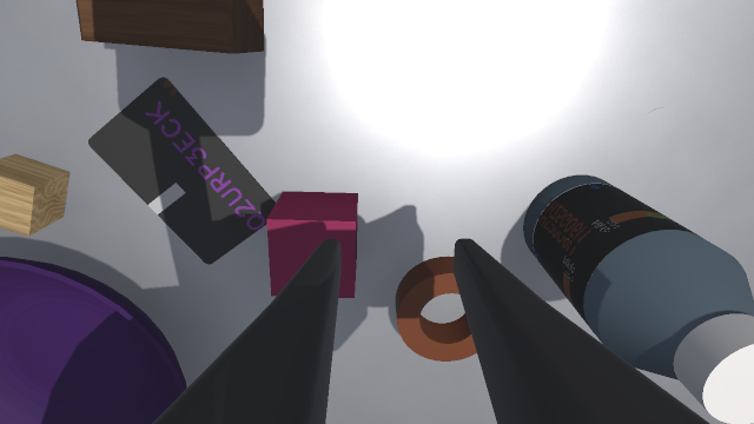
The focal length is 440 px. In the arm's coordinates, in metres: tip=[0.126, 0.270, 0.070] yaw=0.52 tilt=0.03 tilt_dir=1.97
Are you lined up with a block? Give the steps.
Block: at (305, 232)
Spot straight below the gripper: (389, 196)
Offset right in the image ~ -0.039 m
Offset up in the image ~ -0.003 m
Image right, in the arm's axes = (cos(yaw), sin(yaw)) = (cos(0.52), sin(0.52)) = (0.868, 0.497)
Image up, in the arm's axes = (-sin(yaw), cos(yaw)) = (-0.497, 0.868)
Move = offset right * image right + offset up * image up = -0.039 * (0.868, 0.497) + (-0.003) * (-0.497, 0.868) = (-0.032, -0.022) m
New position = tip + move = (0.126, 0.270) + (-0.032, -0.022) = (0.094, 0.248) m
Length of the move = sqrt((-0.032)**2 + (-0.022)**2) = 0.039 m
Lined up (within 0.02 m)? 0.039 >= 0.02, so no
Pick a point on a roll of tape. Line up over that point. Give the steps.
Roll of tape: at (431, 332)
Spot straight below the gripper: (389, 196)
Offset right in the image ~ 0.024 m
Offset up in the image ~ -0.077 m
Image right, in the arm's axes = (cos(yaw), sin(yaw)) = (cos(0.52), sin(0.52)) = (0.868, 0.497)
Image up, in the arm's axes = (-sin(yaw), cos(yaw)) = (-0.497, 0.868)
Move = offset right * image right + offset up * image up = 0.024 * (0.868, 0.497) + (-0.077) * (-0.497, 0.868) = (0.059, -0.055) m
New position = tip + move = (0.126, 0.270) + (0.059, -0.055) = (0.185, 0.215) m
Length of the move = sqrt(0.059**2 + (-0.055)**2) = 0.081 m
Lined up before moving (within 0.02 m)? 0.081 >= 0.02, so no
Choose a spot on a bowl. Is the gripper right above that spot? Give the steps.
Bowl: at (78, 351)
Spot straight below the gripper: (389, 196)
Offset right in the image ~ -0.181 m
Offset up in the image ~ -0.093 m
Image right, in the arm's axes = (cos(yaw), sin(yaw)) = (cos(0.52), sin(0.52)) = (0.868, 0.497)
Image up, in the arm's axes = (-sin(yaw), cos(yaw)) = (-0.497, 0.868)
Move = offset right * image right + offset up * image up = -0.181 * (0.868, 0.497) + (-0.093) * (-0.497, 0.868) = (-0.111, -0.171) m
New position = tip + move = (0.126, 0.270) + (-0.111, -0.171) = (0.015, 0.099) m
Length of the move = sqrt((-0.111)**2 + (-0.171)**2) = 0.204 m
Lined up (within 0.02 m)? 0.204 >= 0.02, so no
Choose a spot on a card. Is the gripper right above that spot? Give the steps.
Card: at (183, 171)
Spot straight below the gripper: (389, 196)
Offset right in the image ~ -0.104 m
Offset up in the image ~ 0.015 m
Image right, in the arm's axes = (cos(yaw), sin(yaw)) = (cos(0.52), sin(0.52)) = (0.868, 0.497)
Image up, in the arm's axes = (-sin(yaw), cos(yaw)) = (-0.497, 0.868)
Move = offset right * image right + offset up * image up = -0.104 * (0.868, 0.497) + 0.015 * (-0.497, 0.868) = (-0.098, -0.039) m
New position = tip + move = (0.126, 0.270) + (-0.098, -0.039) = (0.028, 0.231) m
Length of the move = sqrt((-0.098)**2 + (-0.039)**2) = 0.105 m
Lined up (within 0.02 m)? 0.105 >= 0.02, so no
